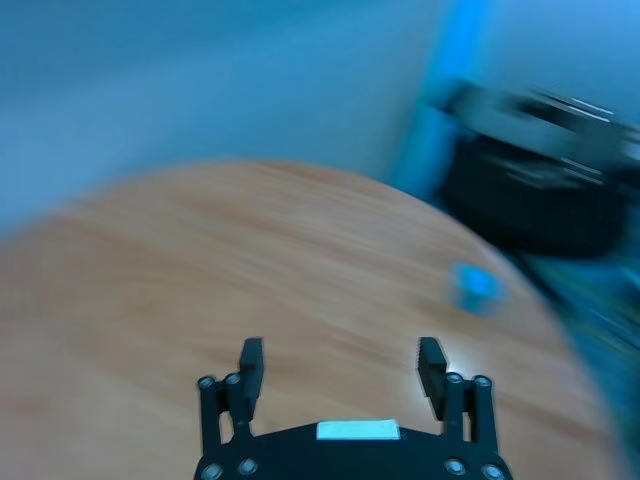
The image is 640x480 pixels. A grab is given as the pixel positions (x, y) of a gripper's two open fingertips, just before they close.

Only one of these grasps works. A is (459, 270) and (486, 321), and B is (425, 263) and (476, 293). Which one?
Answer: A

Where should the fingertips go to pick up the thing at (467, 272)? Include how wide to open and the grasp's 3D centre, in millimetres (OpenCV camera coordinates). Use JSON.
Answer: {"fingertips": [[445, 279], [499, 311]], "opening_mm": 58, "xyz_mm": [153, 50, 384]}

